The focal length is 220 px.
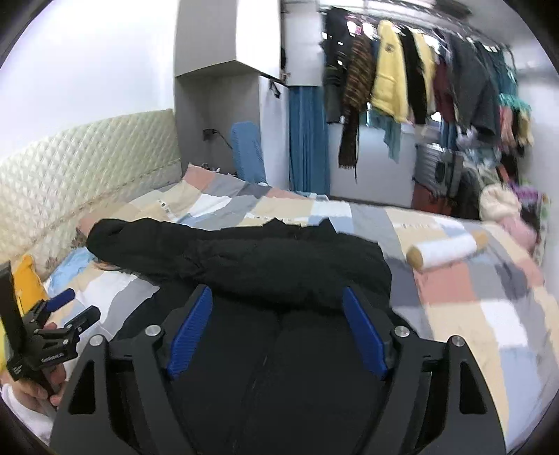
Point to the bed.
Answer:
[489, 315]

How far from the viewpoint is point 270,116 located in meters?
1.533

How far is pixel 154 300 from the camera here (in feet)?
1.353

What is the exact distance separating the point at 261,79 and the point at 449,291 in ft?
5.244

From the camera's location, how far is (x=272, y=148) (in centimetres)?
170.3

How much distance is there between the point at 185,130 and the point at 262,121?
1.835ft

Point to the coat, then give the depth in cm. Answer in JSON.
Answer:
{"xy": [279, 259], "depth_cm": 40.5}

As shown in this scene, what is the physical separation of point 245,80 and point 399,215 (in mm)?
1332

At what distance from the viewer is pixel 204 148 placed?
1.524 m

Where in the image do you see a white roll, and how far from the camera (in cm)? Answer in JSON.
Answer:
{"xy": [447, 250], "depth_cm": 48.2}

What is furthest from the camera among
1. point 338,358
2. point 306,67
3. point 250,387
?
point 306,67

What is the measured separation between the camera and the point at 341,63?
3.588 ft

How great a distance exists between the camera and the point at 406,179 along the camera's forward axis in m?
1.997

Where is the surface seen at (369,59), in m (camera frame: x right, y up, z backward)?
(0.535, 0.984, -0.859)

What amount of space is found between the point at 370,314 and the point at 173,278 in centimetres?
50.0

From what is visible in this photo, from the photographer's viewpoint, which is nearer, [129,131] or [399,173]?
[129,131]

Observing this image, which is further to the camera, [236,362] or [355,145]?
[355,145]

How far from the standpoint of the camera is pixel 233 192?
105.7cm

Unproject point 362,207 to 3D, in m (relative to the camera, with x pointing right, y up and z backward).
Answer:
(0.374, 0.105, -0.883)

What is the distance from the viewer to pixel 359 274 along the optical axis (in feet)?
1.285
